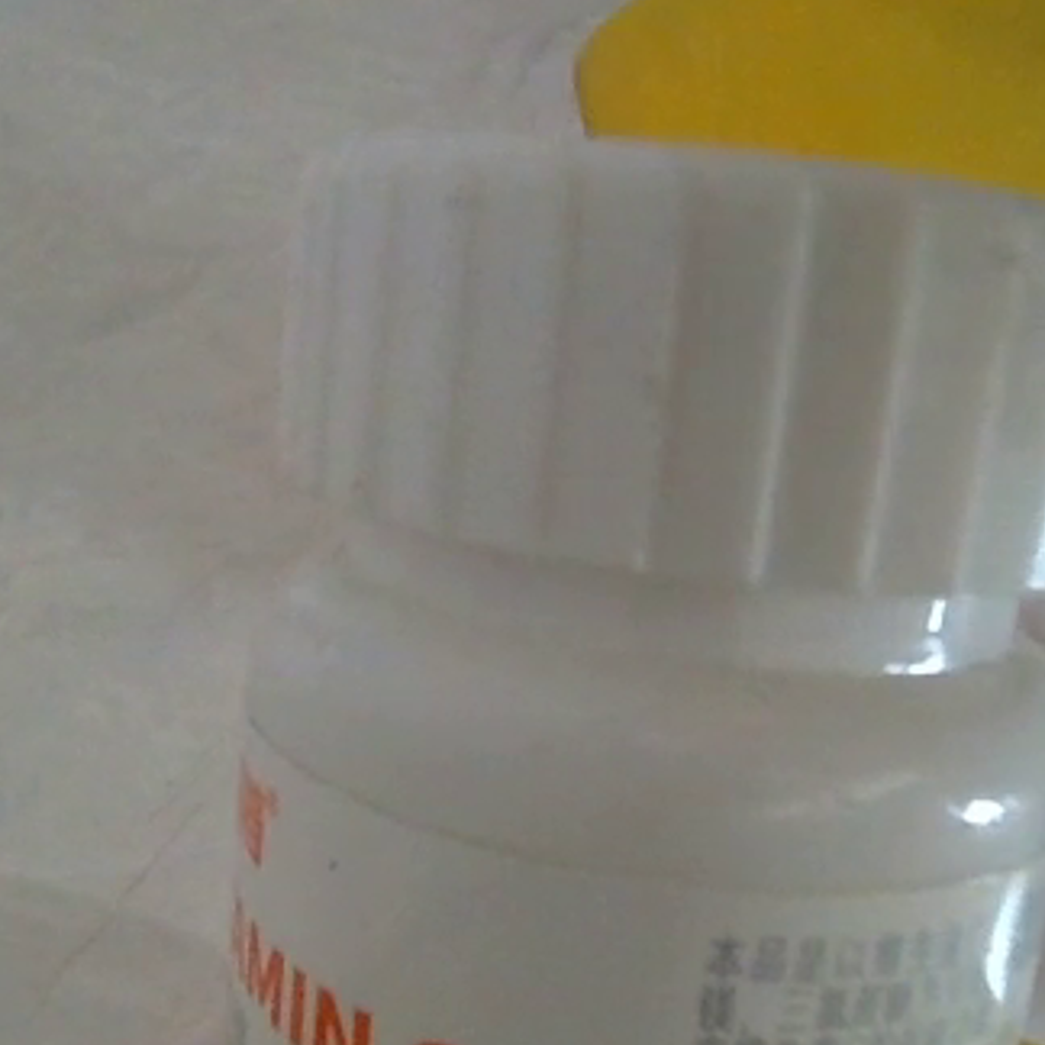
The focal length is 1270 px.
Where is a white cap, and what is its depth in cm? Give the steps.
Position in the image: (685, 366)
Edges: (696, 577), (737, 154)
Apparent size = sqrt((737 - 696)^2 + (577 - 154)^2) = 425 px
Actual size ≈ 1.5 cm
Depth = focal length * actual size / apparent size = 1270 * 1.5 / 425 = 4.5 cm
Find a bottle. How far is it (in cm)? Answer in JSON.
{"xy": [662, 746], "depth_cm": 4.8}
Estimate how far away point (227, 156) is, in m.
0.42
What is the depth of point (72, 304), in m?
0.38
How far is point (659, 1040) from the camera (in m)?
0.05
